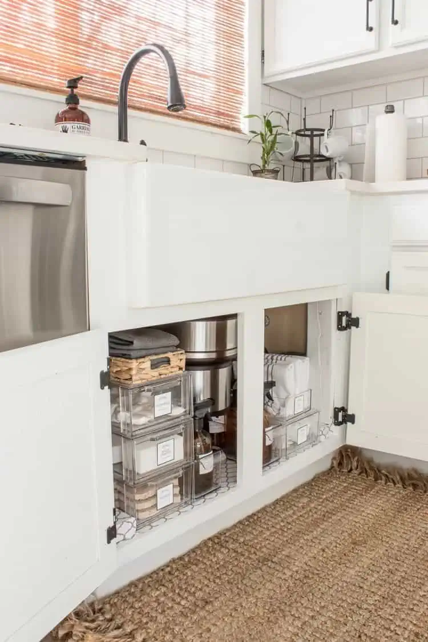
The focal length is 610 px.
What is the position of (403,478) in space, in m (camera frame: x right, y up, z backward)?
(0.74, -0.62, -2.39)

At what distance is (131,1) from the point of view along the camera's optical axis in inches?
86.1

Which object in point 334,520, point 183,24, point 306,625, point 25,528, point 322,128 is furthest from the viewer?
point 322,128

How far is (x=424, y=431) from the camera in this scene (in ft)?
7.32

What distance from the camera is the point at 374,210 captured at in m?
2.44

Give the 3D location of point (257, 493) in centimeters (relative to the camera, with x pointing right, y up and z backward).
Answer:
(14, -58, -204)

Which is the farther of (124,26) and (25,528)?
(124,26)

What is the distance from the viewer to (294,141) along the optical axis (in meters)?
2.83

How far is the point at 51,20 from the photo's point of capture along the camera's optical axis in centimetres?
194

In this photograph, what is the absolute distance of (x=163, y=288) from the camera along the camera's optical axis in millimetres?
1541

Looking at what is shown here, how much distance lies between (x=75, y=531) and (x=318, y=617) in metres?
0.65

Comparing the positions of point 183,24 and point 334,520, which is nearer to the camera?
point 334,520

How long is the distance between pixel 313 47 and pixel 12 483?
216 centimetres

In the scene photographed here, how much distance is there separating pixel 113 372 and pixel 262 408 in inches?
22.5

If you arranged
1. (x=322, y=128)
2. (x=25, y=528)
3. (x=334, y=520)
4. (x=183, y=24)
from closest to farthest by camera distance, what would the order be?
(x=25, y=528) < (x=334, y=520) < (x=183, y=24) < (x=322, y=128)

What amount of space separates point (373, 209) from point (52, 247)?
1528 millimetres

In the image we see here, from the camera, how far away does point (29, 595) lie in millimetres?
1188

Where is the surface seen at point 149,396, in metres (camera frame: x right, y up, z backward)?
(-0.17, -0.20, -1.65)

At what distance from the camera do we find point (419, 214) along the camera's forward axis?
2328mm

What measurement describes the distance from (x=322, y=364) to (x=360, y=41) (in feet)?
4.21

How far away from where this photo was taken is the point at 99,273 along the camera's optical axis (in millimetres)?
1434

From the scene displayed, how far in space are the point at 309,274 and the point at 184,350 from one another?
533 millimetres

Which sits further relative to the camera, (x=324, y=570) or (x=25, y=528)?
(x=324, y=570)
